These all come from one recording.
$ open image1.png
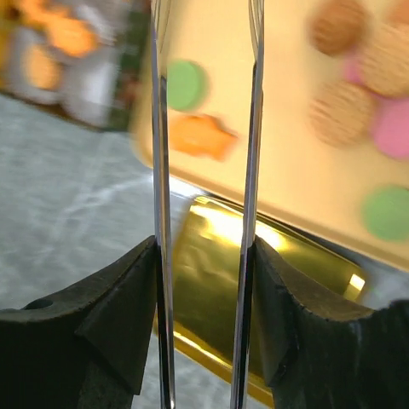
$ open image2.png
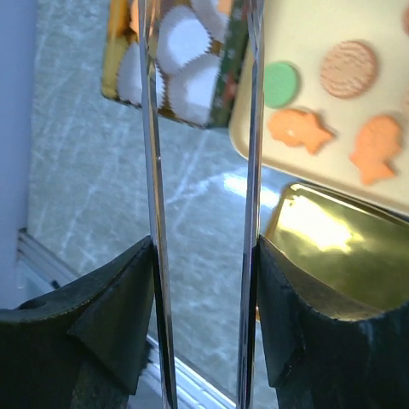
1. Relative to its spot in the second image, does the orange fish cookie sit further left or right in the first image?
left
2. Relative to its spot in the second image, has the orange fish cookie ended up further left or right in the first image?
left
